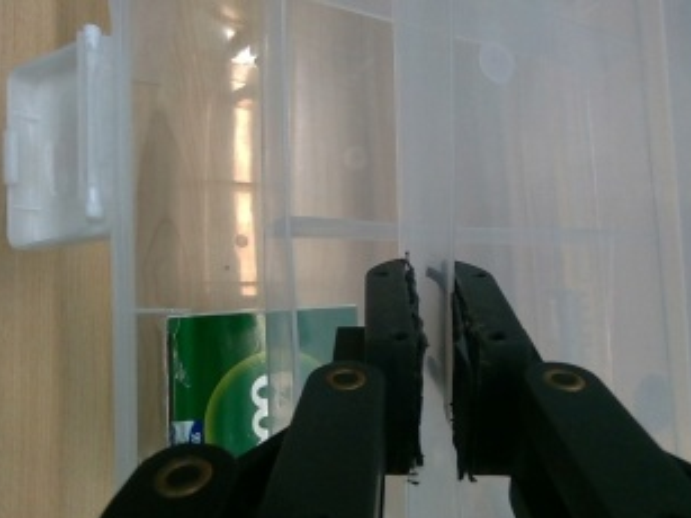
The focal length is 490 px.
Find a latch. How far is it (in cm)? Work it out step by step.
Location: (50, 154)
Endpoints: (60, 50), (60, 242)
Span in the image = 242 − 50 = 192 px
Actual span ≈ 6.8 cm
Distance from the camera = focal length × actual span ÷ span in the image = 490 × 6.8 ÷ 192 = 17.4 cm
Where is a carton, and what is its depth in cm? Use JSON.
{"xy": [244, 377], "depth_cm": 18.1}
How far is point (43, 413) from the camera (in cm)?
21.5
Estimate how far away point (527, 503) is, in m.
0.070
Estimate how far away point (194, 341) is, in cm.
17.5
